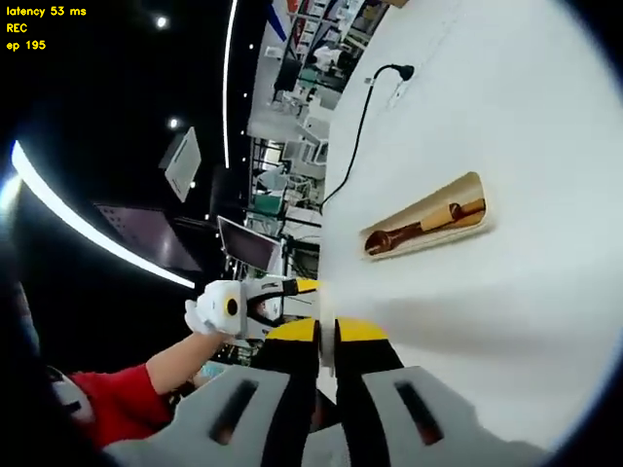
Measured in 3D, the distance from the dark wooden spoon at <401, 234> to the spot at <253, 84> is 6.781 meters.
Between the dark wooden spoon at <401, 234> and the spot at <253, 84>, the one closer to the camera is the dark wooden spoon at <401, 234>.
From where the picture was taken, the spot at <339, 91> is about 3.730 meters away.
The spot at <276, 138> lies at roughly 5.678 meters from the camera.
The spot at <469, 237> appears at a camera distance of 0.160 meters.
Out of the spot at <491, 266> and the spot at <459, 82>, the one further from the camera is the spot at <459, 82>.
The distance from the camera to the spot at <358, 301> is 0.348 meters.
